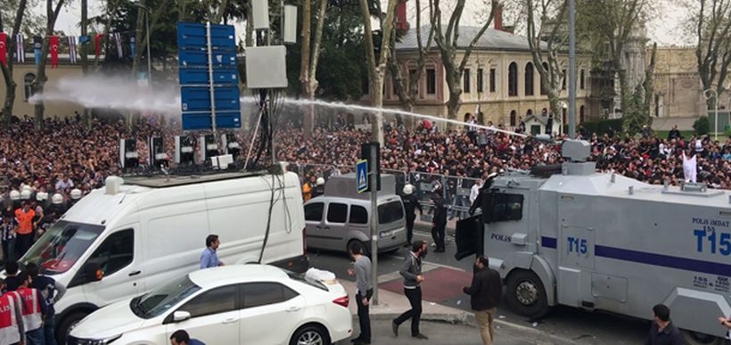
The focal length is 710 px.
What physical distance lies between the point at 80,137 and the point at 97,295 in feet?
98.3

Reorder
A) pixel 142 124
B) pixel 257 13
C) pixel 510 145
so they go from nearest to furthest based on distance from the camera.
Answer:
pixel 257 13 → pixel 510 145 → pixel 142 124

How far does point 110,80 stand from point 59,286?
5043 centimetres

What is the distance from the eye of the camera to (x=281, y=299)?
9.27 metres

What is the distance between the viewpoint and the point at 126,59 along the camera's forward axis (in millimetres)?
57000

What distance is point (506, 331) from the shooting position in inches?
448

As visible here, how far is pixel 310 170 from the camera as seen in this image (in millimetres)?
23266

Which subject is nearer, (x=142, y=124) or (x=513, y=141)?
(x=513, y=141)

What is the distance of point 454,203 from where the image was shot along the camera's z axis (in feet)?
67.1

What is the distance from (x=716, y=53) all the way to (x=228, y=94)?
4430 cm

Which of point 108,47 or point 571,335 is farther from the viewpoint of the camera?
point 108,47

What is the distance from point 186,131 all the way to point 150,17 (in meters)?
39.8

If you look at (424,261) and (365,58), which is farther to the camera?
(365,58)

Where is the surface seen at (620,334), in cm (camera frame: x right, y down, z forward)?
(398, 253, 1112)

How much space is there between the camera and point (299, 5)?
47.6m

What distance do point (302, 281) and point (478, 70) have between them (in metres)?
56.3

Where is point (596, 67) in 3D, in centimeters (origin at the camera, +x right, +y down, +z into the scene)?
(2358, -1072, 7269)

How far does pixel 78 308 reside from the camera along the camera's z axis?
10078 mm

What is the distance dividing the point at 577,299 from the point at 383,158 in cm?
1657

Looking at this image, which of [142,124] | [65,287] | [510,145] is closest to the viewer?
[65,287]

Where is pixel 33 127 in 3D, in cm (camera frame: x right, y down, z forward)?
(-2138, -287, 4591)

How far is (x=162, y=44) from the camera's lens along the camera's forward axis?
5609 cm

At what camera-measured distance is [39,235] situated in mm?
15219
